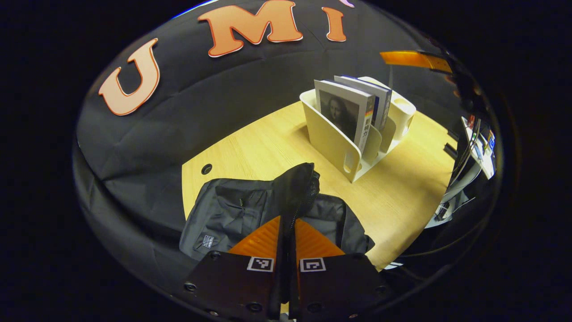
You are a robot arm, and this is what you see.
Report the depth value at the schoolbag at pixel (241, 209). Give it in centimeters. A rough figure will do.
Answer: 31 cm
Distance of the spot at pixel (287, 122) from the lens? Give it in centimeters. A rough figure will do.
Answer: 59 cm
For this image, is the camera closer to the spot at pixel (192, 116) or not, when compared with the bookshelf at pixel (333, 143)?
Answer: nope
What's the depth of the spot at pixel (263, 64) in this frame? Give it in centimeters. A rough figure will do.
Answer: 42 cm
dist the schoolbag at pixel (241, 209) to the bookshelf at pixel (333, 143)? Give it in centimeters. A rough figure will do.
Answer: 29 cm
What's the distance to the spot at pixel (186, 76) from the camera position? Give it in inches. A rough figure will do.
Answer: 13 in
